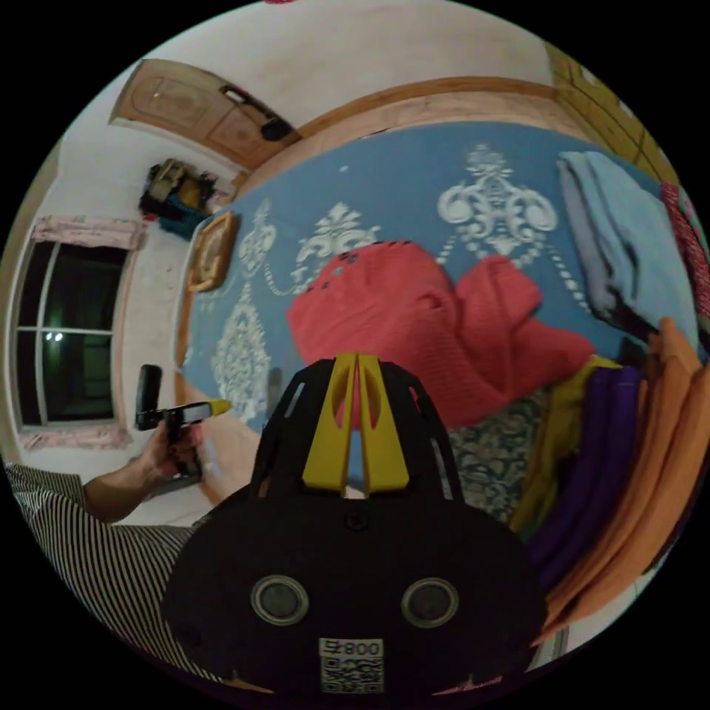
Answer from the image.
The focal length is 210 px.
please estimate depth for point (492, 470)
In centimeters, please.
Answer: 28.0 cm.
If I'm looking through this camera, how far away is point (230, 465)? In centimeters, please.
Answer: 179.9 cm.
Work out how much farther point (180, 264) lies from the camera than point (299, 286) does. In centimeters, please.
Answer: 165.7 cm.
